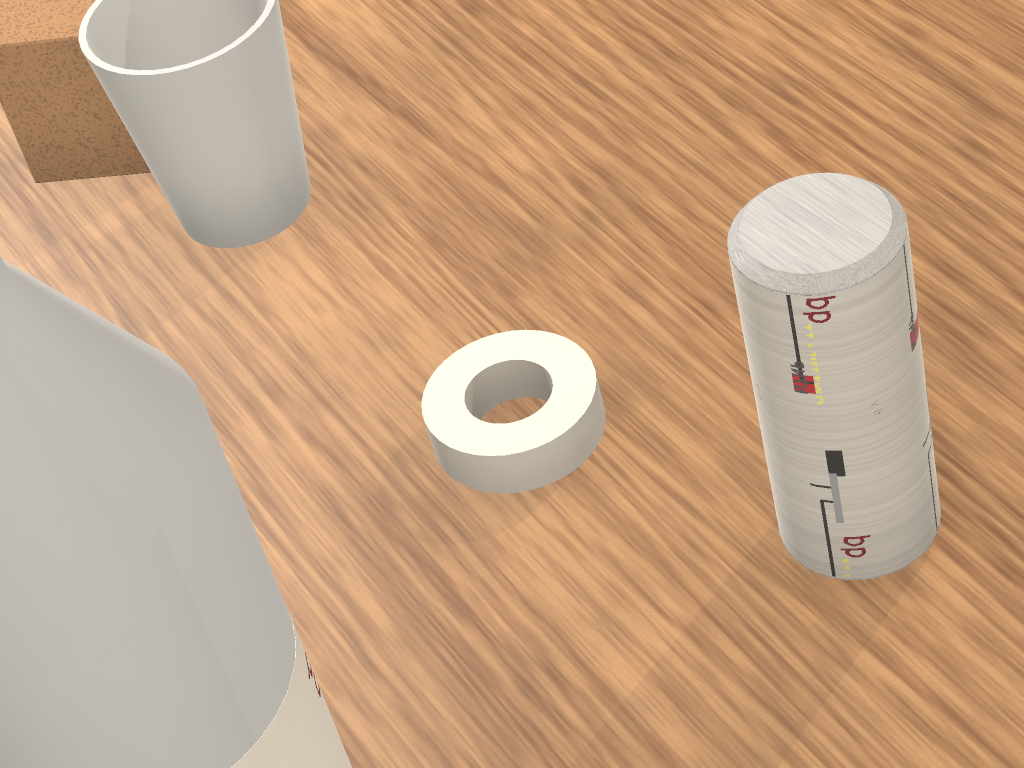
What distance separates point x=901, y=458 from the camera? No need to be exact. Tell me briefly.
The distance between the lens and point x=901, y=458 is 74 cm.
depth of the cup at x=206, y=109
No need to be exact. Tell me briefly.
Seen from the camera, the cup at x=206, y=109 lies at a depth of 91 cm.
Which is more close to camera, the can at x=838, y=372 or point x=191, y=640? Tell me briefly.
Of the can at x=838, y=372 and point x=191, y=640, the camera is closer to point x=191, y=640.
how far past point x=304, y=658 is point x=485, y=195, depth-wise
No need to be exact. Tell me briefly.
The additional distance from the camera to point x=485, y=195, beyond point x=304, y=658, is 35 cm.
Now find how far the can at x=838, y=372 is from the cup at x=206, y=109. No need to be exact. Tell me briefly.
Straight-line distance, the cup at x=206, y=109 to the can at x=838, y=372: 31 cm.
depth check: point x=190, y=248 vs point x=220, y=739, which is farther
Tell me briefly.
Comparing point x=190, y=248 with point x=220, y=739, the object at greater depth is point x=190, y=248.
